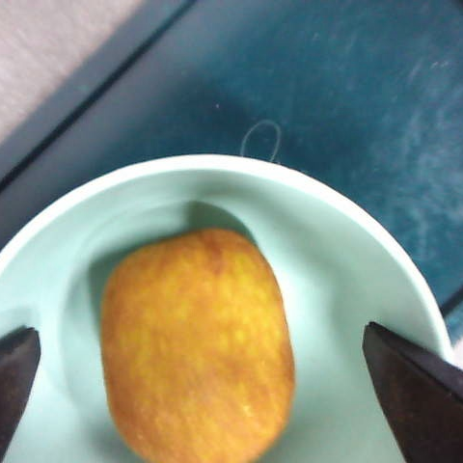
Input: Compared to the bowl @ (345, 277), is the small oval orange-brown fruit more to the left or to the right in this photo?
Output: Left
Input: Picture-wise, does getting the small oval orange-brown fruit to the bowl @ (345, 277) require moving it down or up?
Output: Up
